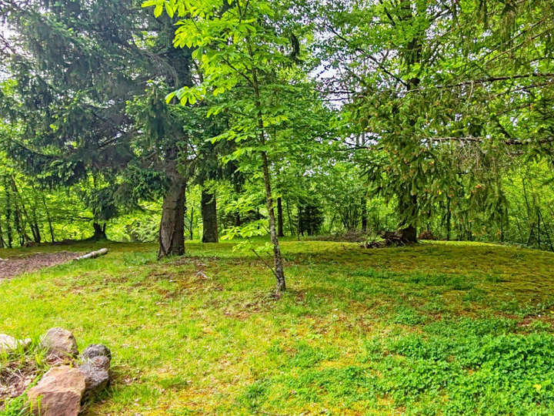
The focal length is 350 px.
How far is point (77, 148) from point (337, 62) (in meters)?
6.49

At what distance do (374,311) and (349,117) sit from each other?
2818 millimetres

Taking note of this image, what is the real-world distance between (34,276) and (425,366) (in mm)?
7882

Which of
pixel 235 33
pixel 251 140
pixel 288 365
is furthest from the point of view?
pixel 251 140

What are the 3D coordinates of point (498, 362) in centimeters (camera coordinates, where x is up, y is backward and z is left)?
(-144, -286, -207)

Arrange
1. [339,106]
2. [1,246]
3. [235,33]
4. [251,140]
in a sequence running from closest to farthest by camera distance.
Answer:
[235,33], [251,140], [339,106], [1,246]

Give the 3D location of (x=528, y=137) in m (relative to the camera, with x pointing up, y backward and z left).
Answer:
(0.85, -3.63, -3.02)

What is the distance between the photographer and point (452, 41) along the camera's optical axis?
4433 mm

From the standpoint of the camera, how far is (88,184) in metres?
11.5

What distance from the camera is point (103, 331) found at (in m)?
4.73

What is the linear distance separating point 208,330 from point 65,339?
1413 millimetres

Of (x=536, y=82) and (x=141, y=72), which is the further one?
(x=141, y=72)

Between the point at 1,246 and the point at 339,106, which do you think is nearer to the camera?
the point at 339,106

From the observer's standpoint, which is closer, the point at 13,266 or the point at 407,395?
the point at 407,395

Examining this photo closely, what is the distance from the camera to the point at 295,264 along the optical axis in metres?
8.20

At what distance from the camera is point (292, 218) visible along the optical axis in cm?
2038

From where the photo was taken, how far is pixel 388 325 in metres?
4.21

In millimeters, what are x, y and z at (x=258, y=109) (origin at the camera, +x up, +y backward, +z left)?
(1473, -5295, 215)

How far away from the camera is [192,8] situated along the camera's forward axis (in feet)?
14.1

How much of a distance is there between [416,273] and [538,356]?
3.92 metres

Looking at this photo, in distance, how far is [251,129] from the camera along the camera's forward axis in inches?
212

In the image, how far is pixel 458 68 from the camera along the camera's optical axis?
17.2 ft

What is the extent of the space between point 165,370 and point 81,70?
25.4ft
